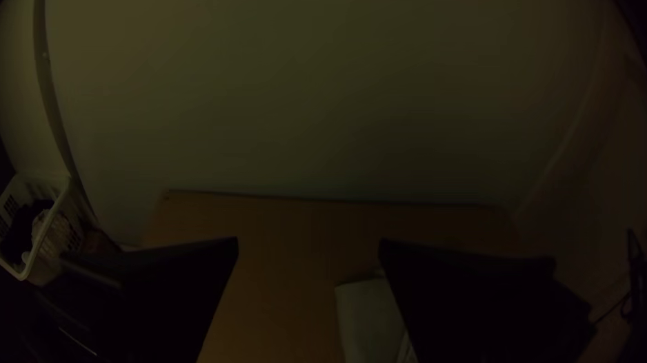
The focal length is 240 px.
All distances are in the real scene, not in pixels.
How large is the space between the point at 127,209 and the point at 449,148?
0.99 m

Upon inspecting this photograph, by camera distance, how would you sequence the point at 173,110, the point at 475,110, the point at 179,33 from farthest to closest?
the point at 475,110 > the point at 173,110 > the point at 179,33

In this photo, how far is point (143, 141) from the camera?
0.44 metres

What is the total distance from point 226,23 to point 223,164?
324 mm

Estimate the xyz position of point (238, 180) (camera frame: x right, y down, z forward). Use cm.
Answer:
(-21.1, -0.4, 56.7)

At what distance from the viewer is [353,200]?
679 millimetres

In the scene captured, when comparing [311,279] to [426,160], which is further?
[426,160]

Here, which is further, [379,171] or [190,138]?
[379,171]

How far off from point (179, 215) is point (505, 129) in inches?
37.86

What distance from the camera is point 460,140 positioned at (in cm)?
58.4

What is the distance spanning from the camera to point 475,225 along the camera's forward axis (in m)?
0.68

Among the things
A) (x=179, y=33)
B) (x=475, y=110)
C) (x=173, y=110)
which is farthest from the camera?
(x=475, y=110)

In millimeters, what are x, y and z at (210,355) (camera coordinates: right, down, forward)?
(-185, 296, 289)

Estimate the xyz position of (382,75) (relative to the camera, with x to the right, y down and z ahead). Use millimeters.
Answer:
(122, -214, 439)

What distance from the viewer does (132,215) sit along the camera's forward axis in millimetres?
592

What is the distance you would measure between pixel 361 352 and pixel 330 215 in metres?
0.34

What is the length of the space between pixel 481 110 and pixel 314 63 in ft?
1.51

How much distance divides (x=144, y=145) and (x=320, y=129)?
16.69 inches

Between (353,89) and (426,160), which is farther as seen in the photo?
(426,160)

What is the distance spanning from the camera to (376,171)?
61.8cm

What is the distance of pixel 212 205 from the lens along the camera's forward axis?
54.0cm

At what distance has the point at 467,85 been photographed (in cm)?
46.9

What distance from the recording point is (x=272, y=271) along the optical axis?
1.465 ft
